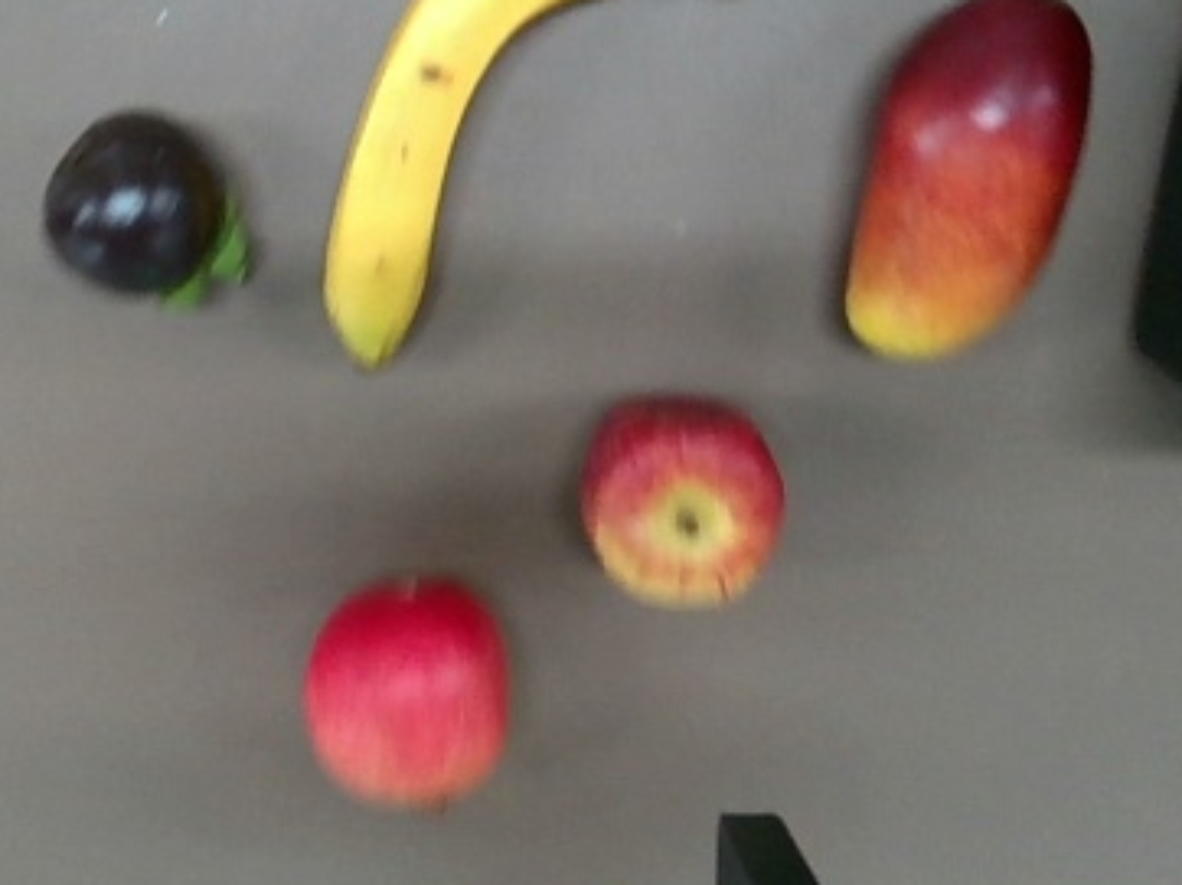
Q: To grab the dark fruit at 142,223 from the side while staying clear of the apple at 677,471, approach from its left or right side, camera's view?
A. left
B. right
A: A
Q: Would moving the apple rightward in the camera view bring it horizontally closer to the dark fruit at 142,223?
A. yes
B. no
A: B
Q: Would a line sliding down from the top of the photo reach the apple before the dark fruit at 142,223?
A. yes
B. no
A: B
